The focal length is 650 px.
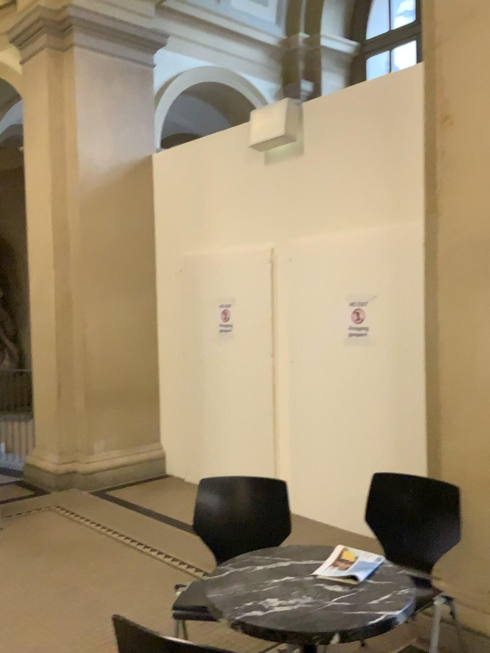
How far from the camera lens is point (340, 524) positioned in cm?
460

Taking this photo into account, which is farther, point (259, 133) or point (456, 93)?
point (259, 133)

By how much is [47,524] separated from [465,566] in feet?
10.1

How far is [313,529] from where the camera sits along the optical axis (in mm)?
4541

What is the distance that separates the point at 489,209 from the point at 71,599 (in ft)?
9.54

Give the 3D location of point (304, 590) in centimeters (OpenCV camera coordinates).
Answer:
(18, 79, 193)

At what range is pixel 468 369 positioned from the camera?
2865 mm

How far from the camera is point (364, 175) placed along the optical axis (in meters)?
4.45

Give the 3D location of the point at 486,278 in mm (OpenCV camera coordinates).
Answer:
(1040, -206, 2791)

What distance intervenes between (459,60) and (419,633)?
103 inches

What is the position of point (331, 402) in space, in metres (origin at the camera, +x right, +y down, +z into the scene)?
(0.63, 0.55, 4.68)

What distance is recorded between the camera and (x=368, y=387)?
4.44 m

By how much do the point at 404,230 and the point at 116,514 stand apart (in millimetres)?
2969

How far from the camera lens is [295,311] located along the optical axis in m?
4.92

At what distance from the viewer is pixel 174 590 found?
3.43 meters

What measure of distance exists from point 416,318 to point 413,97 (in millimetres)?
1406

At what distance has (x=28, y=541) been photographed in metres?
4.39

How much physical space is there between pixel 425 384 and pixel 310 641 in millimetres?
1587

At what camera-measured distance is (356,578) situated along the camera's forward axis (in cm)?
201
